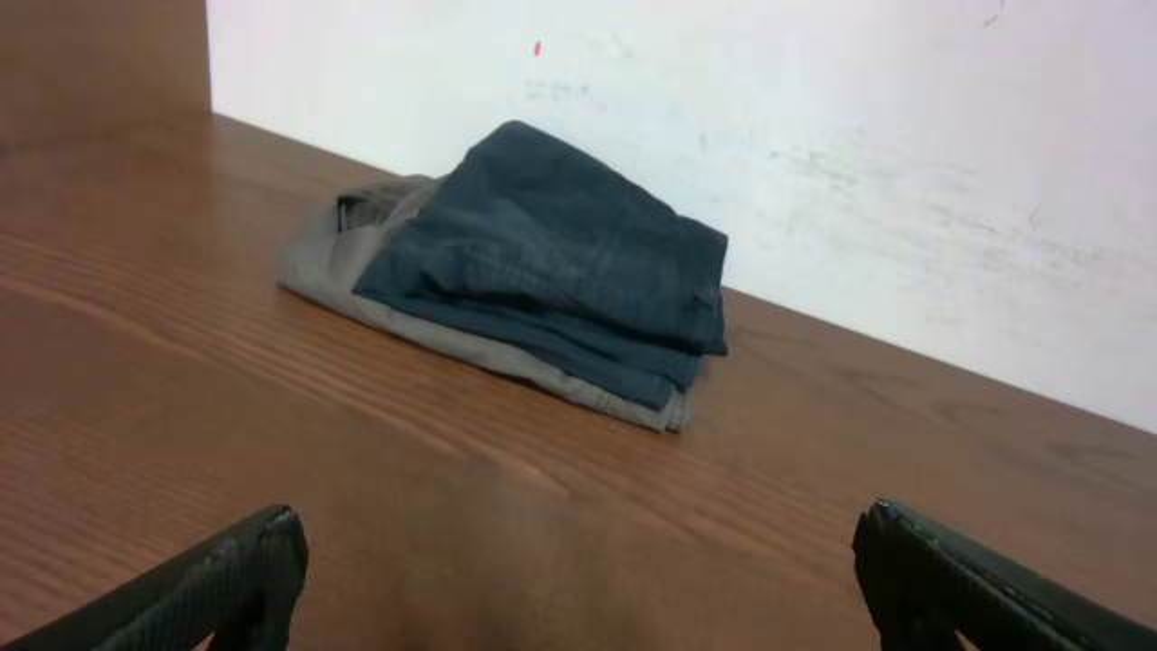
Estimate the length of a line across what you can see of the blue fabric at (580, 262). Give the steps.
Physical size ≈ 22.8 cm
Opposite edges: (427, 203), (721, 318)
Size in pixels = √((721 − 427)² + (318 − 203)²) = 316 px
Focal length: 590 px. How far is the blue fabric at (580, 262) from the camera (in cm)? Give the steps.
Depth = focal length × physical size / size in pixels = 590 × 22.8 / 316 = 42.6 cm
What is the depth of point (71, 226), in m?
0.41
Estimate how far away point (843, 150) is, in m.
0.52
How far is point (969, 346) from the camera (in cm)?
58.1
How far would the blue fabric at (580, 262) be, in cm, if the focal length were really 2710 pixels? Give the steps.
Depth = focal length × physical size / size in pixels = 2710 × 22.8 / 316 = 195.5 cm
